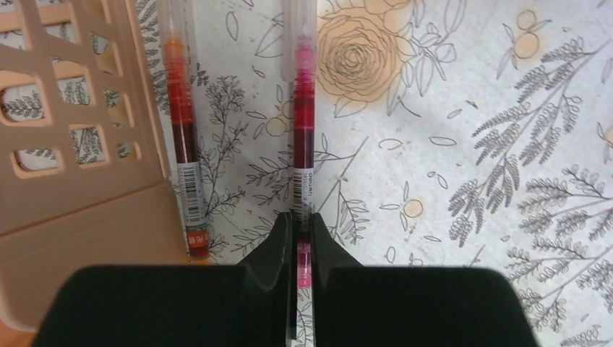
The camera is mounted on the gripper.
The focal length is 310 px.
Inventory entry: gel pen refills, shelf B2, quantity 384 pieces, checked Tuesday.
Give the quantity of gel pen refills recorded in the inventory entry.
384 pieces
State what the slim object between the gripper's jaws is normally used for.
It is a pen, normally used for writing or drawing.
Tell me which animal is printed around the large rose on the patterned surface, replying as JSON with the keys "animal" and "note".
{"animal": null, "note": "No animal is printed around the rose; it is surrounded by leaves."}
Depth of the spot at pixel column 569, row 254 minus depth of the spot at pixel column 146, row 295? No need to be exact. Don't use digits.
Five inches
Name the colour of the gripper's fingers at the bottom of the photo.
The gripper's fingers are black.
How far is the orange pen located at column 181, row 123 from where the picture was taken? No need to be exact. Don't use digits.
Five inches
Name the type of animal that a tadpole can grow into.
A frog or toad
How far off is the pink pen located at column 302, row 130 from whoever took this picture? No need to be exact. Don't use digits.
Five inches
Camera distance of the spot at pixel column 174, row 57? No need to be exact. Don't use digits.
Five inches
